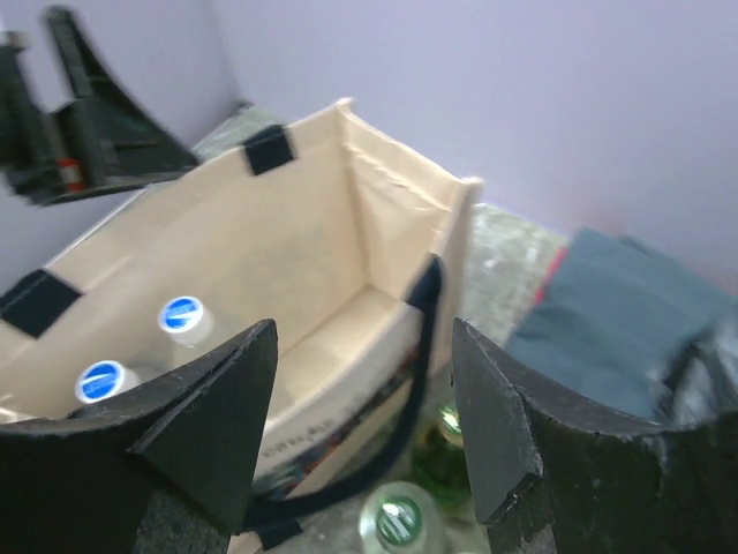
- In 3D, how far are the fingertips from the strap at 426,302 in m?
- 0.116 m.
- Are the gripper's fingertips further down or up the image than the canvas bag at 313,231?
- Down.
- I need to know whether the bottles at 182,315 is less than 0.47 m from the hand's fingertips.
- Yes.
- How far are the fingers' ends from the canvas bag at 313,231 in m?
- 0.290 m.
